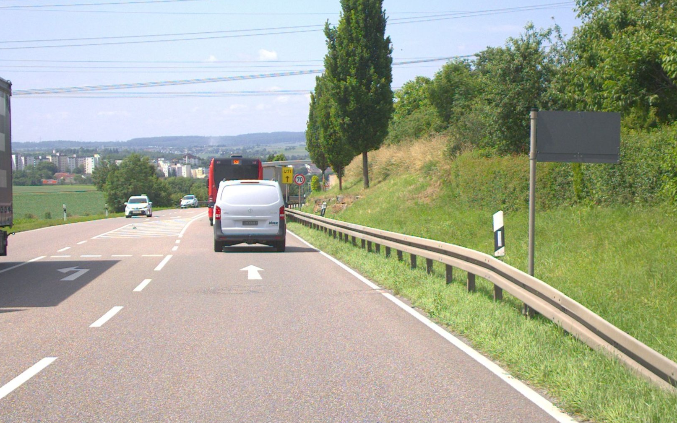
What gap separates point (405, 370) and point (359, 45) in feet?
187

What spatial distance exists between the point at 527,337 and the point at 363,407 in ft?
10.5

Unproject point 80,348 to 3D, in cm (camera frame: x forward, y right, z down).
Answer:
(1411, -254, 134)

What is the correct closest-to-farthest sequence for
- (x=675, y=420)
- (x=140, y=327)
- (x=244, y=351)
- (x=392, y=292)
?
(x=675, y=420) < (x=244, y=351) < (x=140, y=327) < (x=392, y=292)

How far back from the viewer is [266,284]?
2403 cm

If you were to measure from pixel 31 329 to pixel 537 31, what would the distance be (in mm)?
34830

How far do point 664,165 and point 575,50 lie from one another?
2325cm

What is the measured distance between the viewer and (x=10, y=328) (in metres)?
16.2

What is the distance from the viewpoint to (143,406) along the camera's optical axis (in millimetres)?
10236

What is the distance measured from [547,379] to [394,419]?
175 centimetres

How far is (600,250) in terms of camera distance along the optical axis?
73.8 feet

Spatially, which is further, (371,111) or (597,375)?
(371,111)

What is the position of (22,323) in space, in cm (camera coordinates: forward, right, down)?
(1678, -369, 130)

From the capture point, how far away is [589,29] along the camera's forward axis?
140 feet

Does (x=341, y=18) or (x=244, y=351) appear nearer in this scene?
(x=244, y=351)

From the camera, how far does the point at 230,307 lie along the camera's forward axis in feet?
62.5

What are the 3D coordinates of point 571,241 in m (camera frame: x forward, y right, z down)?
(24.49, 3.95, 0.51)

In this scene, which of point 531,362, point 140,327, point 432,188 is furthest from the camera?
point 432,188

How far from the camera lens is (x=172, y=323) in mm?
16915

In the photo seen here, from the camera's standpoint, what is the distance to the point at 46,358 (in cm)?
1321

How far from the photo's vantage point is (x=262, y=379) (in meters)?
11.8

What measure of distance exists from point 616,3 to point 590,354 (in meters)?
29.6

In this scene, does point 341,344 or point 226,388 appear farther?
point 341,344
